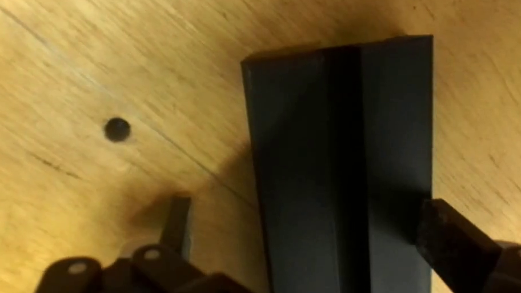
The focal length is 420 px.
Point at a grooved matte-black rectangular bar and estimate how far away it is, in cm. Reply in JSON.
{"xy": [340, 99], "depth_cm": 13.7}
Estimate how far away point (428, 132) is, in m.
0.137
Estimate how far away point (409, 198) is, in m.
0.145
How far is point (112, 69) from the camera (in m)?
0.145
